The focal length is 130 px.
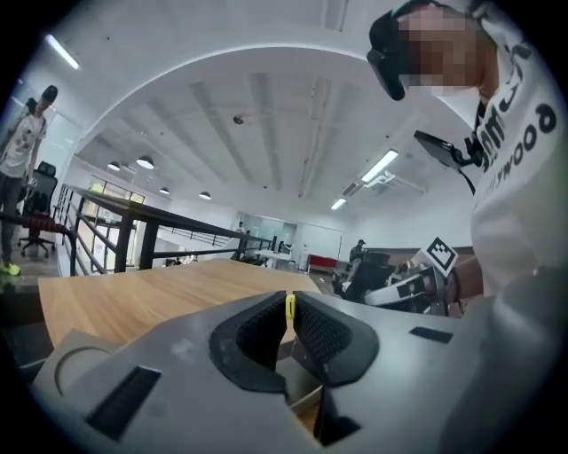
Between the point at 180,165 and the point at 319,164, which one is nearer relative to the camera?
the point at 319,164

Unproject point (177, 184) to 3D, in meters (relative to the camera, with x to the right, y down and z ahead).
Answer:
(-5.735, -2.178, 5.753)

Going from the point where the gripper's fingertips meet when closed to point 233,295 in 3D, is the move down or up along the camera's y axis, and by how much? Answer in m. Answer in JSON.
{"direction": "down", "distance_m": 0.223}

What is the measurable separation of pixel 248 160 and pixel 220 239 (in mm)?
3898

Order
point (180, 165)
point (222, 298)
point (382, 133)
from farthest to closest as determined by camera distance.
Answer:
1. point (180, 165)
2. point (382, 133)
3. point (222, 298)

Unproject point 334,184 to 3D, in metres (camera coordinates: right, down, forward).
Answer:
(1.749, -1.505, 4.605)

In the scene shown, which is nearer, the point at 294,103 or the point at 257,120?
the point at 294,103

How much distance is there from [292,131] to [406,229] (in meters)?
3.819

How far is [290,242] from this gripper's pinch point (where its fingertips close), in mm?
5825

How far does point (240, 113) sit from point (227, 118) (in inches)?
22.07

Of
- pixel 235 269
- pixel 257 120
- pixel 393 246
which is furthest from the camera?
pixel 393 246

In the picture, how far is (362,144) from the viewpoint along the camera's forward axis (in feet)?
8.194

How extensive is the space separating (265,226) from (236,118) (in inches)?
176.47

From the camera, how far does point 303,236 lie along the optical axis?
5827mm

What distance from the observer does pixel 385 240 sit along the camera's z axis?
361.9 centimetres

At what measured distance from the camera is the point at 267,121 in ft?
8.588

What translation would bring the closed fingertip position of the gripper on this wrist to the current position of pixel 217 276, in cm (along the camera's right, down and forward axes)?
(-37.8, 22.0, 54.7)

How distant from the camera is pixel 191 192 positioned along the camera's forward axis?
5.767 metres

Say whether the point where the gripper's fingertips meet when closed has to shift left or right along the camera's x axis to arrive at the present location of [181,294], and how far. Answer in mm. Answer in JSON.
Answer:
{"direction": "left", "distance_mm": 361}

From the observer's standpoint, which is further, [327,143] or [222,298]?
[327,143]

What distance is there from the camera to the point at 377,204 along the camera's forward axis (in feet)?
14.801

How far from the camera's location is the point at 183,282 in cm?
45.0

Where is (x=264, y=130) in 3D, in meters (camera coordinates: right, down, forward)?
(-0.518, -2.347, 2.863)

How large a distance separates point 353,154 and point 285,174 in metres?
2.565

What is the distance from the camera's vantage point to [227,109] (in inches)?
92.88

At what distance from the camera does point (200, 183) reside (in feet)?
19.278

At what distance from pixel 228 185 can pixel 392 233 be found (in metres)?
6.814
